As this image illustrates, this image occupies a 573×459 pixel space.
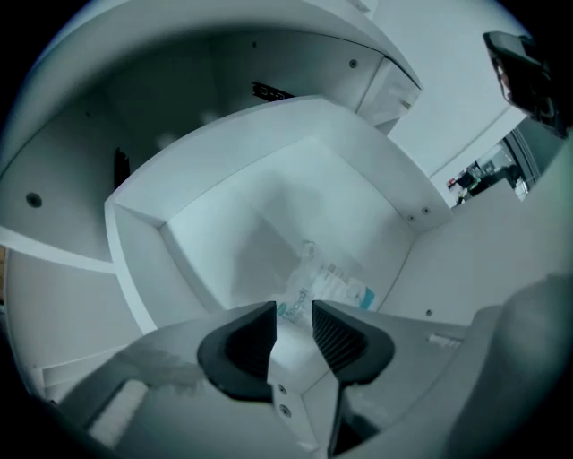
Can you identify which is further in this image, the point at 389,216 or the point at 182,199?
the point at 389,216

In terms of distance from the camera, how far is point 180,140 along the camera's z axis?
0.10 meters

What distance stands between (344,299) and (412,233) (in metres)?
0.19

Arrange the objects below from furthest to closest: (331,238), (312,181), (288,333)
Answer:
(312,181) → (331,238) → (288,333)

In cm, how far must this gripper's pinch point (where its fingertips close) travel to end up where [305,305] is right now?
4.9

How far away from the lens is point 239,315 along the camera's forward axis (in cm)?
7.7

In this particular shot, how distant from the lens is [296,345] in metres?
0.13

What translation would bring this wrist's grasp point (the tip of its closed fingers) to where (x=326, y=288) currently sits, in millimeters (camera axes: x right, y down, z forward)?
(38, 14, 45)

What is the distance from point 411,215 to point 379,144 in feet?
0.44

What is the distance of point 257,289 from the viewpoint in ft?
0.48

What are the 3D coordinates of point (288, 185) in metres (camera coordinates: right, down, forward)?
(0.000, -0.069, 0.189)

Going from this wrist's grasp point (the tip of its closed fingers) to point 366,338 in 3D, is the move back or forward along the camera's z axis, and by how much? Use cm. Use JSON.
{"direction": "back", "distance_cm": 6.1}

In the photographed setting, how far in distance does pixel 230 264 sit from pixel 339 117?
0.911 ft

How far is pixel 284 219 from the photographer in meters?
0.17

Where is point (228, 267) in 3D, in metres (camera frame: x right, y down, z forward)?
(-0.069, 0.040, 0.146)

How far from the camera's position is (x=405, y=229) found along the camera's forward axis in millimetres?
202

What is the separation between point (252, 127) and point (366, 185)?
204 mm

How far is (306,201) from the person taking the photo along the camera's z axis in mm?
186

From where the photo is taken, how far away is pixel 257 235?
16.2cm

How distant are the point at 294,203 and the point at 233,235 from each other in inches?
3.55

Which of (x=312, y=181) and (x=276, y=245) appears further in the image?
(x=312, y=181)

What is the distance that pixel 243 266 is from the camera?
0.490 feet

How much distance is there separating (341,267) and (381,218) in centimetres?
11.6

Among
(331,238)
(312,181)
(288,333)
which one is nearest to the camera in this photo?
(288,333)

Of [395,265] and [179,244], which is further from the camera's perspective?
[395,265]

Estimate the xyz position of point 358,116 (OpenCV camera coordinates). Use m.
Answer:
(0.110, -0.184, 0.159)

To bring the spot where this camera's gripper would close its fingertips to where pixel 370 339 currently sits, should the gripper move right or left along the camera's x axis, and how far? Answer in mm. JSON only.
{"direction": "right", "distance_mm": 30}
